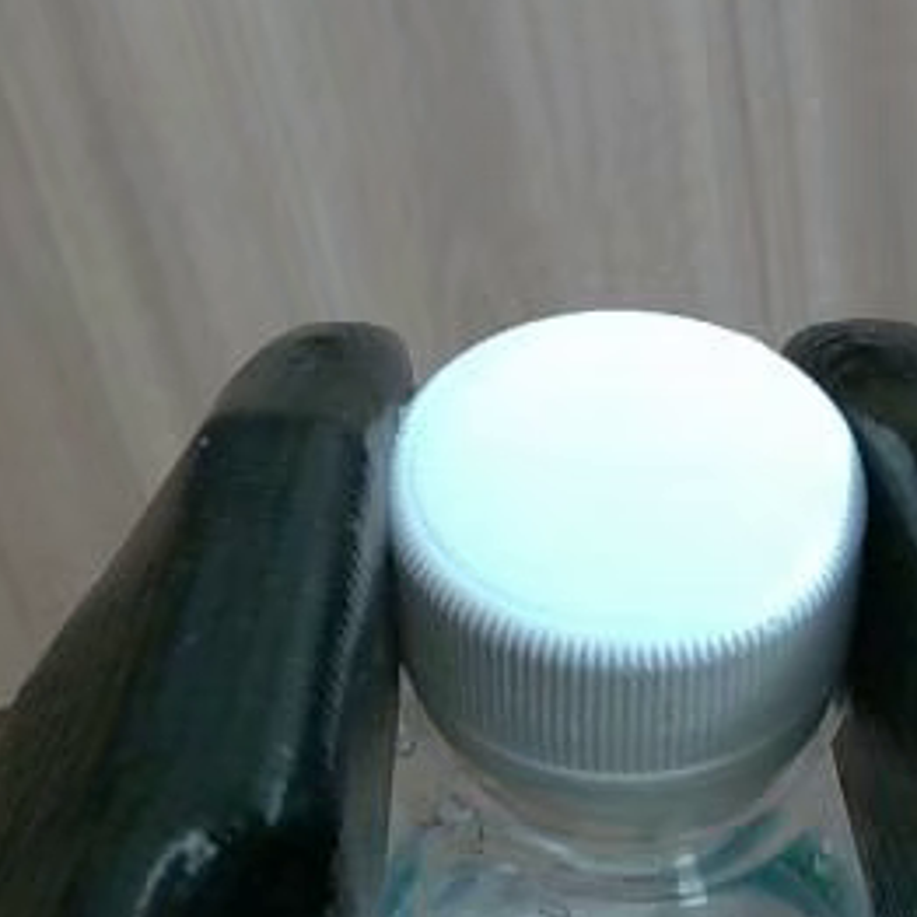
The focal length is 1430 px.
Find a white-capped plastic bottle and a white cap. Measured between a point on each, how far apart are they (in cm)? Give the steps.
White-capped plastic bottle: at (628, 915), depth ≈ 8.8 cm
White cap: at (628, 491), depth ≈ 7.8 cm
Difference across the image ≈ 2.8 cm
Depth difference = 8.8 − 7.8 = 1.0 cm
Straight-line distance = √(difference across the image² + depth difference²) = √(2.8² + 1.0²) = 3.0 cm
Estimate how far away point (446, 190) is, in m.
0.230
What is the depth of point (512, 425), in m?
0.083
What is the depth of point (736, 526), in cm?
7.6
